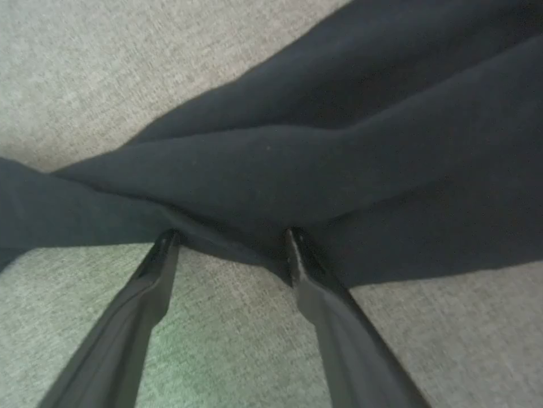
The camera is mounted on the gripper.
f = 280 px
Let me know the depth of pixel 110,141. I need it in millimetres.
The depth is 107mm.
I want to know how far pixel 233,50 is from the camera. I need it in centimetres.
Looks like 10.9cm.
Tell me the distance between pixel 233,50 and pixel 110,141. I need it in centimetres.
That's roughly 6.2cm.
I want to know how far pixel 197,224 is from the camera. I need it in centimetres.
9.6cm from the camera.
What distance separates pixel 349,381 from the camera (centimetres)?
About 6.0cm.
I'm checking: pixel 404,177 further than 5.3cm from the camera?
yes
